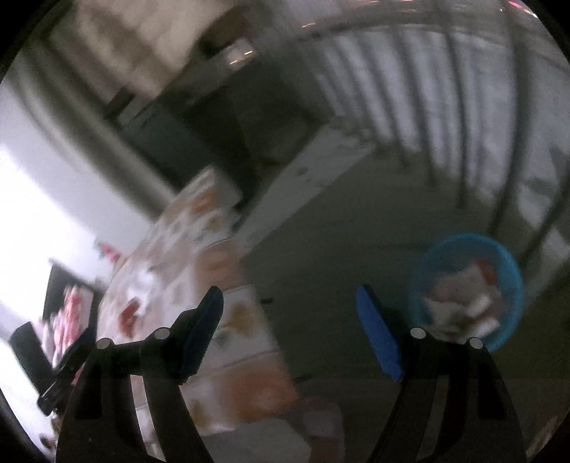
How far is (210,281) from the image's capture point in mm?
251

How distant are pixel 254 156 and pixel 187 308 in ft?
4.06

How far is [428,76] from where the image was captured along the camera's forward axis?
0.43 meters

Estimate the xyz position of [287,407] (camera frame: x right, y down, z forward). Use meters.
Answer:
(-0.003, 0.150, 0.146)

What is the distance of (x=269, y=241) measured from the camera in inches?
36.92

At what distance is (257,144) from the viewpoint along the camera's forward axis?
52.11 inches

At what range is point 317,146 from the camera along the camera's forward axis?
46.00 inches

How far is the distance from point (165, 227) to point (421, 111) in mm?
734

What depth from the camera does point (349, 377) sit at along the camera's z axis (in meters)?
0.49

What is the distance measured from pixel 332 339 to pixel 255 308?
17.89 inches

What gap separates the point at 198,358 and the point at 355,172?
0.95 m

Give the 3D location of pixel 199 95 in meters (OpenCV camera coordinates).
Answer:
(-0.546, -0.829, 1.023)

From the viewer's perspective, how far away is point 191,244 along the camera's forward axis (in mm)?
319

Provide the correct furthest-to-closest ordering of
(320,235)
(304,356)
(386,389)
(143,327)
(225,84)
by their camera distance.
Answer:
(225,84), (320,235), (304,356), (386,389), (143,327)

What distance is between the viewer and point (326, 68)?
0.79m

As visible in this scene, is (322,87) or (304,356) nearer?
(304,356)

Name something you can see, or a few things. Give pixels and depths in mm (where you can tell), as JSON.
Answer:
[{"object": "blue bucket", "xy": [513, 285]}, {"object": "dark floor", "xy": [338, 256], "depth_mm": 726}]

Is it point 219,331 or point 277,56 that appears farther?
point 277,56
